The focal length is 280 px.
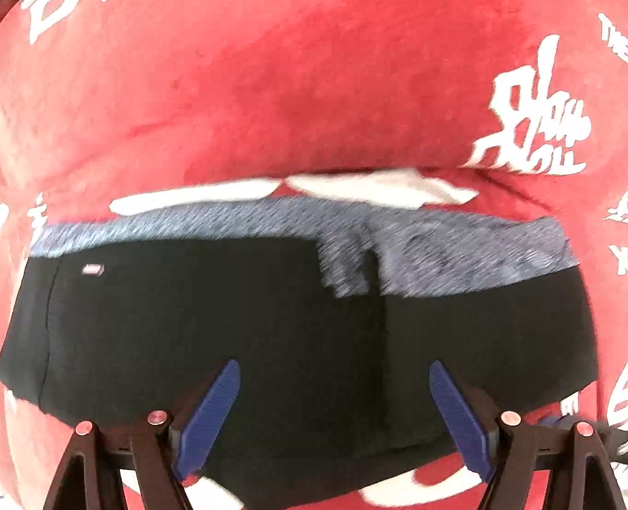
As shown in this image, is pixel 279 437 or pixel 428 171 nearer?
pixel 279 437

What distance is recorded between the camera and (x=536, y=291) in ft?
0.642

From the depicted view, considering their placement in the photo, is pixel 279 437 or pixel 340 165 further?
pixel 340 165

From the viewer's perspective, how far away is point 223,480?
5.38 inches

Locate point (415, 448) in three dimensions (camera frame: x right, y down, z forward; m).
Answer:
(0.067, 0.130, 0.149)

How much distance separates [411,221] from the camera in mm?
219

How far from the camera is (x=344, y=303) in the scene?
0.612ft

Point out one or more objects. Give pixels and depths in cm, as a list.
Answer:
- blue-grey heathered waistband (447, 250): 20.6 cm
- black pants (221, 332): 17.6 cm

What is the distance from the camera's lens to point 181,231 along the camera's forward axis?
0.678 ft

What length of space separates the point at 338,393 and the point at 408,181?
203 millimetres

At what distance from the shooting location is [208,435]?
0.074 m

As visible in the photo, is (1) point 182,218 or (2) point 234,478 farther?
(1) point 182,218

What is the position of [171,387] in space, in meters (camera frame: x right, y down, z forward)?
(-0.099, 0.087, 0.159)

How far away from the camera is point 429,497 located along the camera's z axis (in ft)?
0.472

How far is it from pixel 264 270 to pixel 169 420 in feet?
0.448

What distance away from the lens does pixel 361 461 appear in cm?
14.5

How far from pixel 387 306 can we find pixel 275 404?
0.323 feet

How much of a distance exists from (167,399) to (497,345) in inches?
9.65
